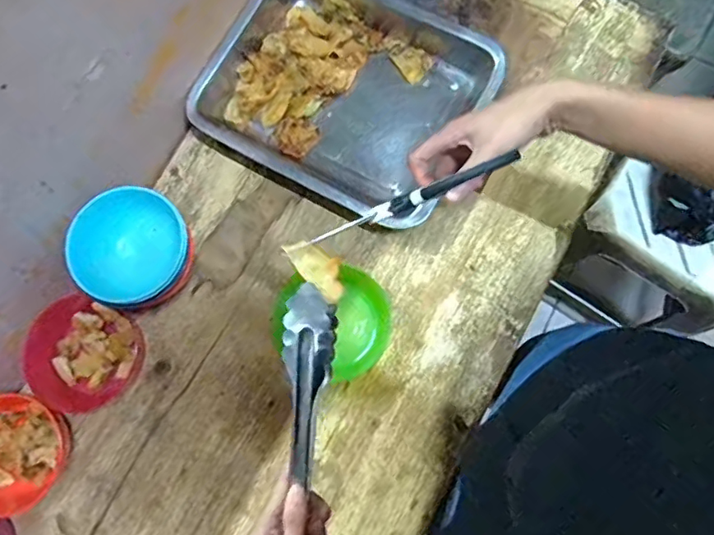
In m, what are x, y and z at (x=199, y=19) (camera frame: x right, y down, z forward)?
(-0.165, -0.260, 0.567)

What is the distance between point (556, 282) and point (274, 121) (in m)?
0.802

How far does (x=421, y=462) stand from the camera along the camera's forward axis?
0.568 meters

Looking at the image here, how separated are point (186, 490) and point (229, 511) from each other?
0.164ft

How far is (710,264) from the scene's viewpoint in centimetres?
85.2

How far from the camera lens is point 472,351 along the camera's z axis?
1.933 ft

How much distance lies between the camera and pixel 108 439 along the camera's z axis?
23.08 inches

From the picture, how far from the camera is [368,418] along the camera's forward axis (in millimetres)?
579

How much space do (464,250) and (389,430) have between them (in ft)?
0.672

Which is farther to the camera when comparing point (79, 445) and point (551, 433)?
point (79, 445)

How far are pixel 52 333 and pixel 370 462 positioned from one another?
347 mm

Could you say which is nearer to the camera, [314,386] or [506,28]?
[314,386]

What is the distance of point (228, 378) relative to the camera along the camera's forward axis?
595 mm

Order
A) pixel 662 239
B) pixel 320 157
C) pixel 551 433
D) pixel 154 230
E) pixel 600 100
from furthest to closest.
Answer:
pixel 662 239 > pixel 320 157 > pixel 154 230 > pixel 551 433 > pixel 600 100

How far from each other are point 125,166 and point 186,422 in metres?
0.275

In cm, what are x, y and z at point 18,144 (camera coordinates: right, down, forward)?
(-27.2, -10.0, 44.0)

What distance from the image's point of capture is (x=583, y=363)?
1.562ft

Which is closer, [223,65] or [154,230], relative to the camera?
[154,230]

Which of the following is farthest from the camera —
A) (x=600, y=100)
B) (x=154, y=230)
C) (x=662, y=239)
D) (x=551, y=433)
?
(x=662, y=239)

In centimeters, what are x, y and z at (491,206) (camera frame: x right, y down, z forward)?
(14.9, -6.8, 61.4)

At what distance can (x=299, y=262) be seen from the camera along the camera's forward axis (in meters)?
0.431

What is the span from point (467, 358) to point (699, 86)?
1204 mm

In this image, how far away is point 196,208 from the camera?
63.2cm
